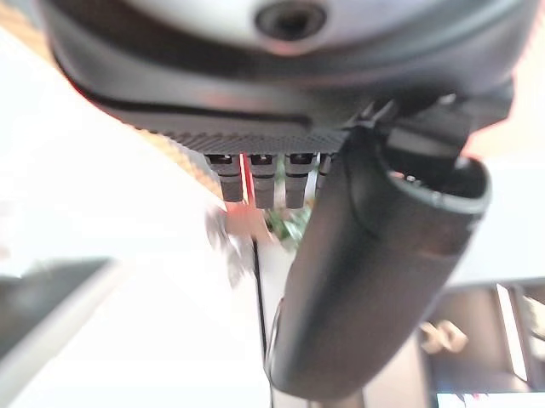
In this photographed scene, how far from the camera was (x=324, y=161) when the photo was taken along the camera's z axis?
5.13 inches

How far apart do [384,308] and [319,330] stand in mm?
19

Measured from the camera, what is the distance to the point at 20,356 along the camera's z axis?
15.6 cm

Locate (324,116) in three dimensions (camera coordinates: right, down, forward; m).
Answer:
(0.008, -0.021, 0.055)

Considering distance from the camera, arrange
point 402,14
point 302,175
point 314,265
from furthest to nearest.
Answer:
point 302,175, point 314,265, point 402,14

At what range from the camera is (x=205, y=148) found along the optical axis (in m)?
0.08

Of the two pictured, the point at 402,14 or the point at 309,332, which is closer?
the point at 402,14

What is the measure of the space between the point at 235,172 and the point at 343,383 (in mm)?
105

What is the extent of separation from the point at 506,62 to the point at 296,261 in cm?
6.1

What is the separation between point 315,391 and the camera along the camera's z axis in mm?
85

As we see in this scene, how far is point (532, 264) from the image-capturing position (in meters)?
0.85

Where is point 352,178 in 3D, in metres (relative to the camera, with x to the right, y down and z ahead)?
(0.013, -0.007, 0.051)

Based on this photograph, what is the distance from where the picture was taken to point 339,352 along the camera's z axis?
6.9 cm

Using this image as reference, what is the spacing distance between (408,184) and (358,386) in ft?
0.23

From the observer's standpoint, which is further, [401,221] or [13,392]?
[13,392]

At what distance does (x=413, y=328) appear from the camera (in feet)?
0.20

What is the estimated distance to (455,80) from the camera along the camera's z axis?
4.5 cm

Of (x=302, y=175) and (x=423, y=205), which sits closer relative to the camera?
(x=423, y=205)

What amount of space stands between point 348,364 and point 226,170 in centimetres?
10.1

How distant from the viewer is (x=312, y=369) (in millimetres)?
77

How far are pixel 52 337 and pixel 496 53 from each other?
27.9 cm

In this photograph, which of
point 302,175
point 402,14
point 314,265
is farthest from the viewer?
point 302,175

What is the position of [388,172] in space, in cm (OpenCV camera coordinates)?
(1.8, -0.7, 4.6)
